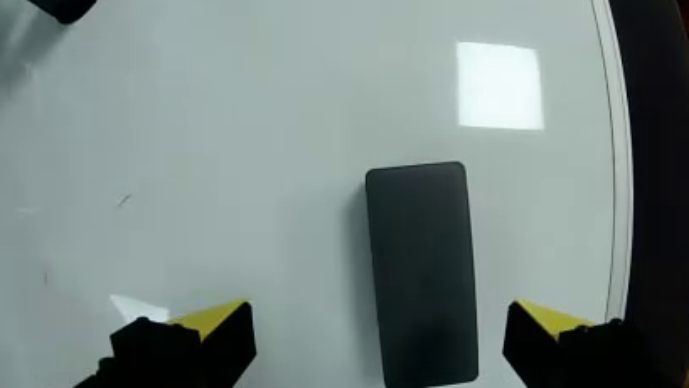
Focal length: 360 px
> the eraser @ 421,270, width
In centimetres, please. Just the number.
4.5
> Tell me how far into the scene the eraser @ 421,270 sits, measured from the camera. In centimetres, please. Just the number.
15.2
